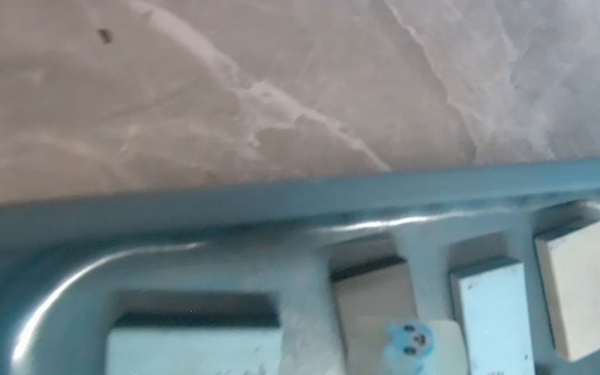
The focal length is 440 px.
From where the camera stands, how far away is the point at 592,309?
0.450 ft

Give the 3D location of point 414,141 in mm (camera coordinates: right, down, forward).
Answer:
(38, -14, 141)

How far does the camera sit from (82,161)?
13.5cm

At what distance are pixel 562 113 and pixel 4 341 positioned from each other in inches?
7.06

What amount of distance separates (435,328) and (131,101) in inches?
4.00

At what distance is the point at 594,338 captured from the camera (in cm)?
13.8

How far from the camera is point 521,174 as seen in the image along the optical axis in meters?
0.076

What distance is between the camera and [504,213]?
0.458 ft

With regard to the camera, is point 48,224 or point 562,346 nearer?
point 48,224

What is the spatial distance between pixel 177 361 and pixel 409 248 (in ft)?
0.241

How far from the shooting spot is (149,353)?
0.127m

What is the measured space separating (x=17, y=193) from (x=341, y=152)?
85 mm

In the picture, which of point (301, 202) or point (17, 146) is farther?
point (17, 146)

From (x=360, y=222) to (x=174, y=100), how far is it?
6.1 cm

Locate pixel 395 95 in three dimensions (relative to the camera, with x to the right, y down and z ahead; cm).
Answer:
(3.2, -2.8, 14.0)

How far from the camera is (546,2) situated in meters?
0.142

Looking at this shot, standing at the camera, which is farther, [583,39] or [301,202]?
[583,39]

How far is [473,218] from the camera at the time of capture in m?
0.139

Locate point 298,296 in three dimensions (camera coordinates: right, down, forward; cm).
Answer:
(0.1, 3.2, 13.7)

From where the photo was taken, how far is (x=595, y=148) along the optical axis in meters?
0.147
